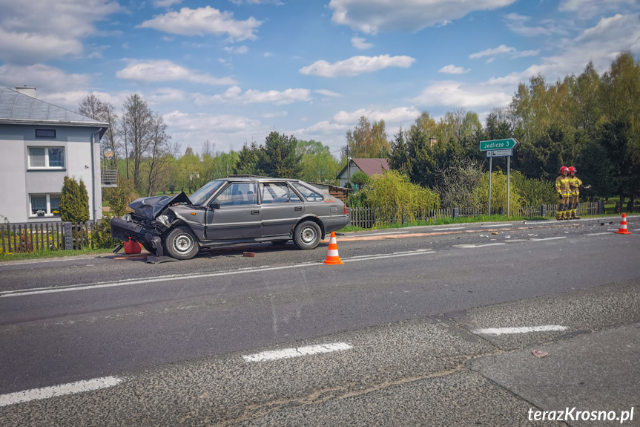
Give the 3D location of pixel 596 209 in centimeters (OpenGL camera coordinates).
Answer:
(1691, 23, -2767)

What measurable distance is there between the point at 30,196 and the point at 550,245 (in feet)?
93.0

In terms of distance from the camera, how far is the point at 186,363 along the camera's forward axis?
162 inches

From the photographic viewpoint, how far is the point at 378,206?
19625 mm

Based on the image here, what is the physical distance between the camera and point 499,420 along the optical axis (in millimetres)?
3150

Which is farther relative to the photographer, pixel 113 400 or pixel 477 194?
pixel 477 194

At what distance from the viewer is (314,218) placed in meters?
11.1

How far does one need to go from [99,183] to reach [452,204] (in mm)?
22234

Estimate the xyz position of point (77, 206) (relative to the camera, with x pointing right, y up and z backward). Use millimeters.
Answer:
(-12645, 348, -23609)

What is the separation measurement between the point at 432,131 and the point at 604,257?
5916 cm

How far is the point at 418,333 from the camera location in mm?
4934

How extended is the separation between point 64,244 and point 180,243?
16.6ft

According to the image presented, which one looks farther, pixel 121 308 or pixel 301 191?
pixel 301 191

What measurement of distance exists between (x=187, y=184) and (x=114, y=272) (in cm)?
6431

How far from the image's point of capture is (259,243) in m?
12.1

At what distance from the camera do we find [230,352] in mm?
4371

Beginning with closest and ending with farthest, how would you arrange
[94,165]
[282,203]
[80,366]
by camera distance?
1. [80,366]
2. [282,203]
3. [94,165]

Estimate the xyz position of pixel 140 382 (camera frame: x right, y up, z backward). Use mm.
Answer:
(-1478, -1386, -3729)

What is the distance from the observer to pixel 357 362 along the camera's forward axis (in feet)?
13.5

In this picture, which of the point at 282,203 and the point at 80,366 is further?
the point at 282,203

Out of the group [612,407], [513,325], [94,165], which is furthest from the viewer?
[94,165]

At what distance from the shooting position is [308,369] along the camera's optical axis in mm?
3973

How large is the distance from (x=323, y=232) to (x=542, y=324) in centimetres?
660
